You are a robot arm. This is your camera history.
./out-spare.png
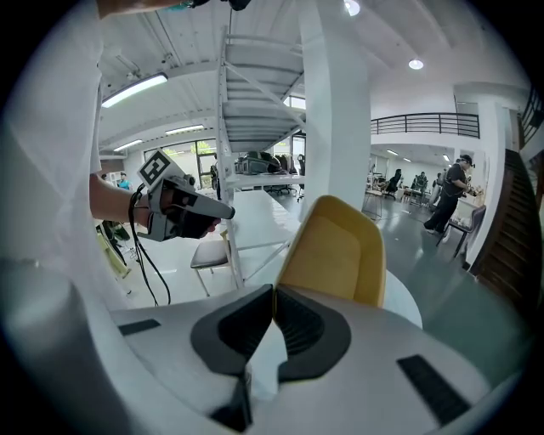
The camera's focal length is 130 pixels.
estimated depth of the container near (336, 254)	16.2 centimeters
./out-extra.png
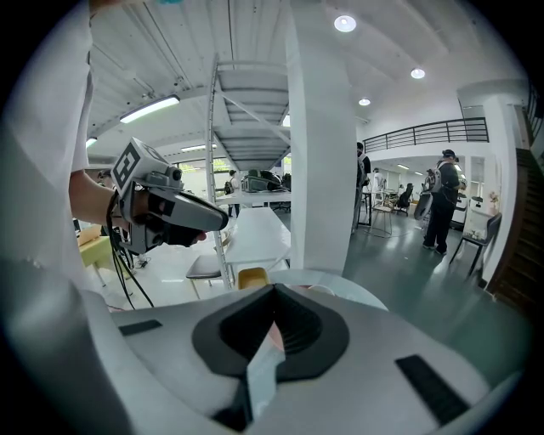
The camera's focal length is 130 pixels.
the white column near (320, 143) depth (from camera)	45.0 centimeters
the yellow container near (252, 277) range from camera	52.1 centimeters
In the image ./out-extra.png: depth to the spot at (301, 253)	57.8 centimeters
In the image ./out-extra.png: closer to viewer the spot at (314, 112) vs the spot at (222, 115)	The spot at (314, 112)
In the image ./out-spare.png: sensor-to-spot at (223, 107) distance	51.7 centimeters
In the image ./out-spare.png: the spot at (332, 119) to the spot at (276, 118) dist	50.1 centimeters
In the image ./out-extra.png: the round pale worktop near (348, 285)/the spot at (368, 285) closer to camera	The round pale worktop near (348, 285)
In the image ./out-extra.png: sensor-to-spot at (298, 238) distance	61.5 centimeters
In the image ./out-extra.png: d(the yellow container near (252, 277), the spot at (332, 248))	39.5 centimeters
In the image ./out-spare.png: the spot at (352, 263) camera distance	16.2 centimeters
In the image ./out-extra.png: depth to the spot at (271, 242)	112.4 centimeters
